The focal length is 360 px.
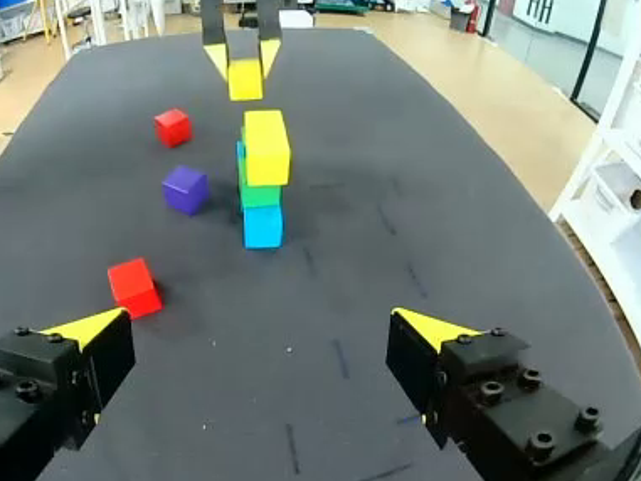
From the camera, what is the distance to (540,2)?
2.786 m

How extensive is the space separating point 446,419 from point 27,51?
4363 millimetres

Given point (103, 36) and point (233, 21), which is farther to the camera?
point (233, 21)

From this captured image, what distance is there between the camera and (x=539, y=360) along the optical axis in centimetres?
25.0

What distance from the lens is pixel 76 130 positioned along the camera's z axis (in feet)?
1.236

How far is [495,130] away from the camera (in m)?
2.067

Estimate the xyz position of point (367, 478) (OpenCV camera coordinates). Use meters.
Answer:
(0.035, 0.153, 0.189)

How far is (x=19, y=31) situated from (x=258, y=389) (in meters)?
4.938

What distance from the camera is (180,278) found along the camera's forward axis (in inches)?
10.56

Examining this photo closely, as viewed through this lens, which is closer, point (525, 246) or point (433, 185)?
point (525, 246)

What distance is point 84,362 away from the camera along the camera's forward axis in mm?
68

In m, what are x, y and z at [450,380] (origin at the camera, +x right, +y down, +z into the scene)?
(0.030, 0.032, 0.073)

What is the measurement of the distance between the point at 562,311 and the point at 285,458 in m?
0.276

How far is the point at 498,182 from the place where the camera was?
15.74 inches

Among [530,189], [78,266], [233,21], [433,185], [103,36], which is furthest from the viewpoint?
[233,21]

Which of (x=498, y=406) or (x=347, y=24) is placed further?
(x=347, y=24)

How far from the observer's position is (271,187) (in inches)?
10.52

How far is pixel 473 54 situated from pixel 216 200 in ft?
12.272

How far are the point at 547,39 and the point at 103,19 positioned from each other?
4465 millimetres

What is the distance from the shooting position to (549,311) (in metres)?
0.283

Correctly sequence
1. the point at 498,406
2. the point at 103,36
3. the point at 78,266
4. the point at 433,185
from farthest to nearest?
the point at 103,36 → the point at 433,185 → the point at 78,266 → the point at 498,406

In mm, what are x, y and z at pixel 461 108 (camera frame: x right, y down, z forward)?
(1001, -868, 2201)

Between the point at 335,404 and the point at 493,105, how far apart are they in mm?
2702
